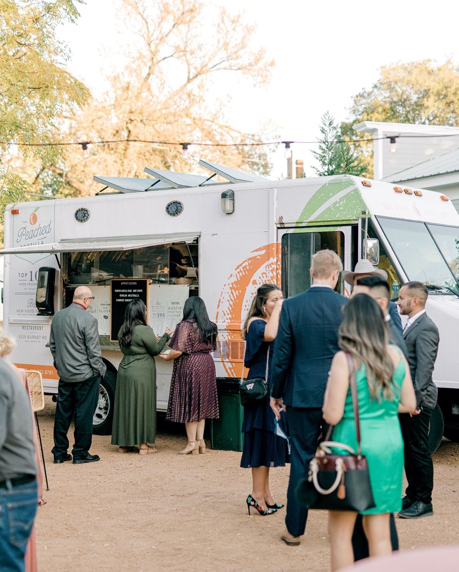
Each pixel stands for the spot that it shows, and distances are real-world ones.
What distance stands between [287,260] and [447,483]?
274 cm

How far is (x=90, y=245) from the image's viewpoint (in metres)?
8.84

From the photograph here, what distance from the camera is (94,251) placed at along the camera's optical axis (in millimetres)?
9062

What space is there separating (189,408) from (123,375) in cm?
83

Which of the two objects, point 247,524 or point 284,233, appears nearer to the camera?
point 247,524

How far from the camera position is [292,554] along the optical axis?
16.0ft

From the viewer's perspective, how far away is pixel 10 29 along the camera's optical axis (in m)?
13.9

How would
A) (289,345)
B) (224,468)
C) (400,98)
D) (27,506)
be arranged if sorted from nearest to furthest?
(27,506) → (289,345) → (224,468) → (400,98)

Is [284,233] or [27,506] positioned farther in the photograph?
[284,233]

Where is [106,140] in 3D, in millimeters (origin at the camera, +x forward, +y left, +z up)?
(24734, 4179, 4958)

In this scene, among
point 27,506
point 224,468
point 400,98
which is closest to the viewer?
point 27,506

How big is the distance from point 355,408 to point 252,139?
2395 centimetres

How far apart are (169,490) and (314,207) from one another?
3225 mm

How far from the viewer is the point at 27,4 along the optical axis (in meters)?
14.3

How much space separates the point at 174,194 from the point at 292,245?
5.66 feet

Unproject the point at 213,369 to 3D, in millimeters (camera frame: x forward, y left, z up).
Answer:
(8141, 178, -929)

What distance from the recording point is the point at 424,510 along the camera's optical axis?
5691 mm

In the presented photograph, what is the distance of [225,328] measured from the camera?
27.1ft

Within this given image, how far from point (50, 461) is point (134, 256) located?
8.77 ft

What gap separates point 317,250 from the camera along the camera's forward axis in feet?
25.4

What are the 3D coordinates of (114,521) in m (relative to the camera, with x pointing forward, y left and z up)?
(5.71, 0.90, -1.84)

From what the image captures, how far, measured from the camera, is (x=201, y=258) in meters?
8.41
